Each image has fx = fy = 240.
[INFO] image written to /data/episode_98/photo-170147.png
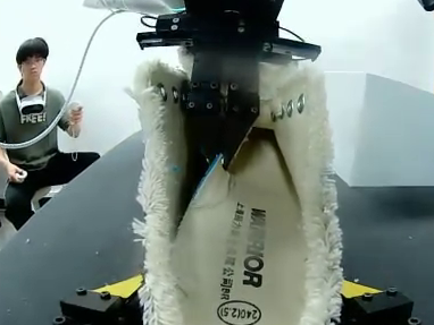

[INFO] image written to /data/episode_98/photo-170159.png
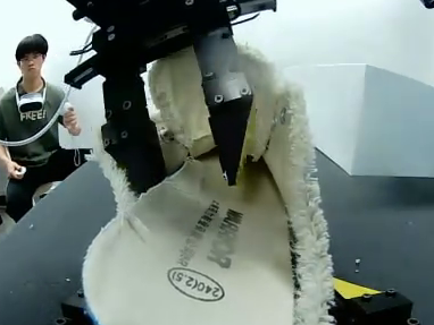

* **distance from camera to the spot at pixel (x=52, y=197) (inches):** 9.3
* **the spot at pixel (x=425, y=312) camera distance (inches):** 3.0
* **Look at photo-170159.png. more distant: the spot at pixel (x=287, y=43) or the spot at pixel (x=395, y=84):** spot at pixel (x=287, y=43)
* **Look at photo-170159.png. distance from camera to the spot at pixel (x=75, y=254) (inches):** 5.8
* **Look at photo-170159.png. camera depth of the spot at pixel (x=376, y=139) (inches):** 9.8
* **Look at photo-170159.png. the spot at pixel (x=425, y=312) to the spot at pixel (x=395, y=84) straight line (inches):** 10.0
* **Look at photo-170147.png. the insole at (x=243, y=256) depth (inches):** 4.0
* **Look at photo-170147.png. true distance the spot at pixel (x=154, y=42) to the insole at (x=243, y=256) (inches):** 6.4
